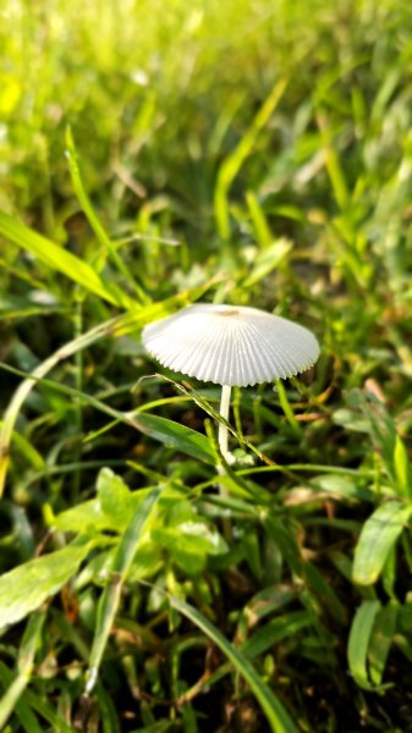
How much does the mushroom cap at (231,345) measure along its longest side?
1.3 inches.
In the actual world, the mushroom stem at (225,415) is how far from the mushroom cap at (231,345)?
0.6 inches.
